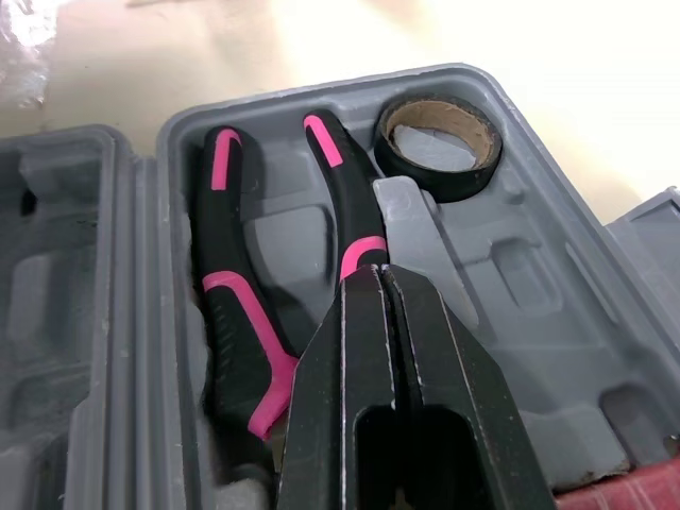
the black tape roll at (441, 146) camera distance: 0.135 metres.
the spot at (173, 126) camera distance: 0.124 metres.
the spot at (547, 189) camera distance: 0.118 metres.
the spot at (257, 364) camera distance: 0.090 metres.
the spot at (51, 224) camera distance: 0.125 metres.
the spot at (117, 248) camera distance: 0.100 metres.
